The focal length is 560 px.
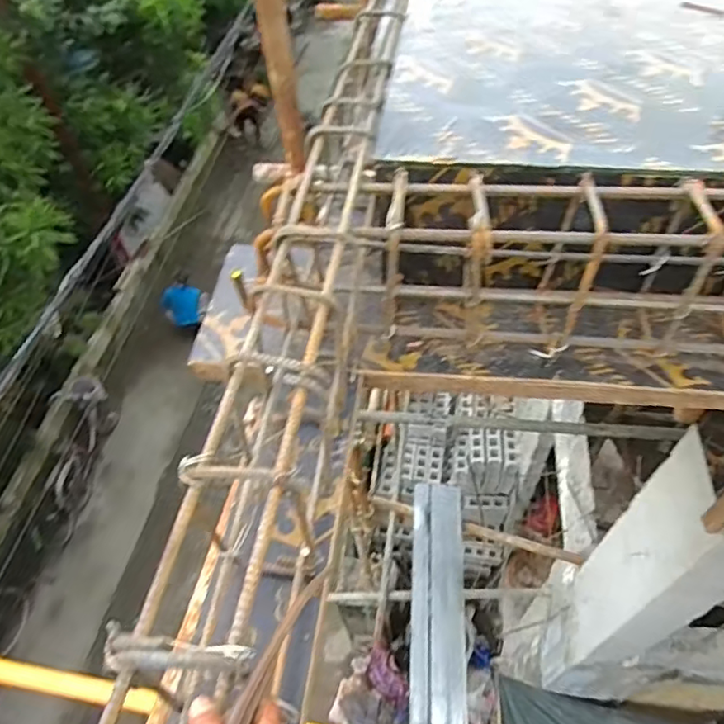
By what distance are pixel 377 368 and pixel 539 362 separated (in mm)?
274

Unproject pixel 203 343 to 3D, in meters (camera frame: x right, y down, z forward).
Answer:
(-0.288, -0.033, 1.047)

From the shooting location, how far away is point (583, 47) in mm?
1092

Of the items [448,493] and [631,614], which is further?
[448,493]

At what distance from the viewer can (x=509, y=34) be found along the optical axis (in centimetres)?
114.3

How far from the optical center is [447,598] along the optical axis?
2.572 meters

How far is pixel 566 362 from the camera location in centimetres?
93.1

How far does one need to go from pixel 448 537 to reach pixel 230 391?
2.318 meters

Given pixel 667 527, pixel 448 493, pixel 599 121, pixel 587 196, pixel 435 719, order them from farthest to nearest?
pixel 448 493
pixel 435 719
pixel 667 527
pixel 599 121
pixel 587 196

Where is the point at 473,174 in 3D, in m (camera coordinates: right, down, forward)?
(0.174, -0.290, 0.867)

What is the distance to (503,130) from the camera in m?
0.916

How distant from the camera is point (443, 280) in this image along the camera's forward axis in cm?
105.9

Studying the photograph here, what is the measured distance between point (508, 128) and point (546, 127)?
0.199 ft

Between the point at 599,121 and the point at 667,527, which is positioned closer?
the point at 599,121

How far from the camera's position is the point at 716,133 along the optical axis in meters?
0.870

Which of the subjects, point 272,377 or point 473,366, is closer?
point 272,377

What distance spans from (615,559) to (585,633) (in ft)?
2.000

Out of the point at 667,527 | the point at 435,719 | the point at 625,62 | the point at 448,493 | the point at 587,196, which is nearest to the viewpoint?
the point at 587,196

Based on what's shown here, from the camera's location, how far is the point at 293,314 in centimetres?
91.5

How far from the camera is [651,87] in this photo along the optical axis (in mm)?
984

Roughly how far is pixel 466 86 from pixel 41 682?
8.232 ft

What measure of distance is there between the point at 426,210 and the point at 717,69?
61.9 centimetres

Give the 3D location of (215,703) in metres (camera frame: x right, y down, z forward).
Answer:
(-0.114, 0.268, 0.447)
